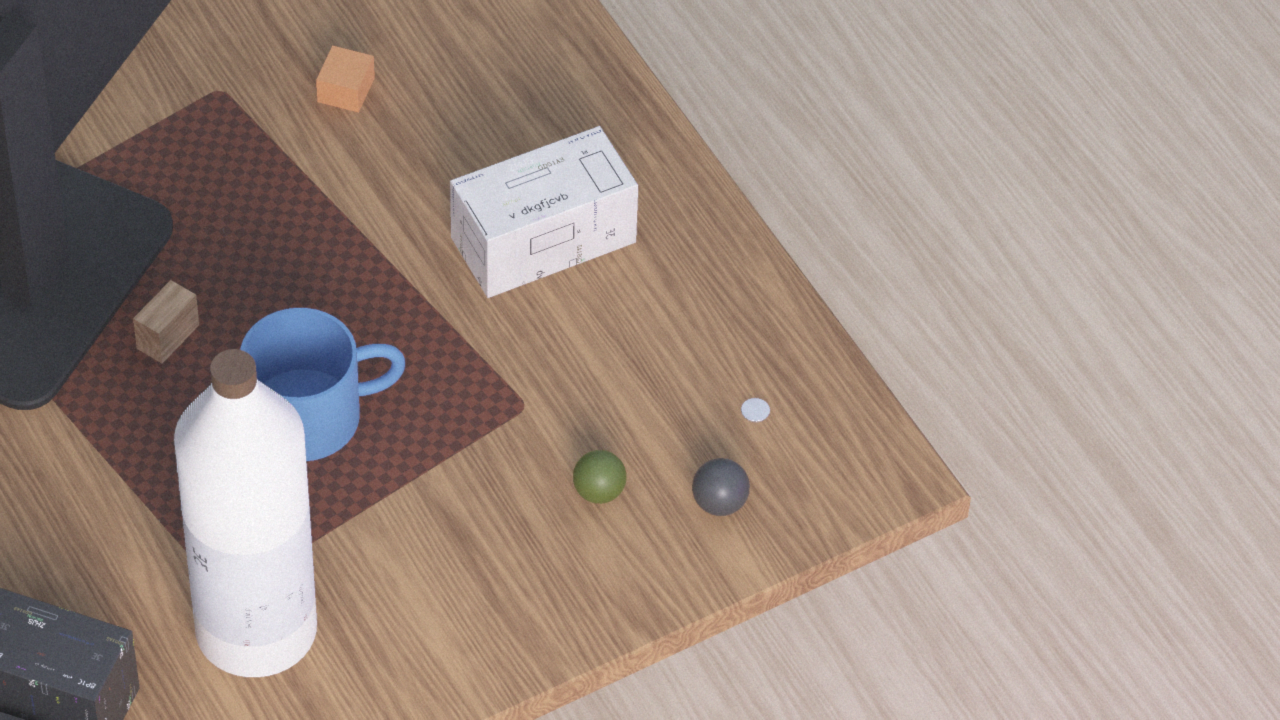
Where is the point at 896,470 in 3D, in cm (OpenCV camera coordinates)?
(19.2, 8.3, 308.3)

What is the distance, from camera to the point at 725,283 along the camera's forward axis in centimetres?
318.6

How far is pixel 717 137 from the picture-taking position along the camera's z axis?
4.38 m

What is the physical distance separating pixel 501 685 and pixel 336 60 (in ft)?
1.93

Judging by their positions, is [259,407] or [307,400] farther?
[307,400]

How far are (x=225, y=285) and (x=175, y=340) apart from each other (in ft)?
0.23

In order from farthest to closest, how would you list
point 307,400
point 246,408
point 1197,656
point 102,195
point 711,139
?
point 711,139 → point 1197,656 → point 102,195 → point 307,400 → point 246,408

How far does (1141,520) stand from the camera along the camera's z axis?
4095 millimetres

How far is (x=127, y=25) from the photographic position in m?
3.17

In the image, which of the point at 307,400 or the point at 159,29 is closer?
the point at 307,400

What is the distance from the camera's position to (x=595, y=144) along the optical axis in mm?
3175

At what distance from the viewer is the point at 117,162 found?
127.69 inches

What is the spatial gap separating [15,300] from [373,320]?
0.894 feet

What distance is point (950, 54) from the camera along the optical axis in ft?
14.63

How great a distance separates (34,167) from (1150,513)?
1.45m

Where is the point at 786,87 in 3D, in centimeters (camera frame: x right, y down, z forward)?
(15.7, -29.2, 442.6)

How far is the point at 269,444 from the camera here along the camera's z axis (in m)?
2.77
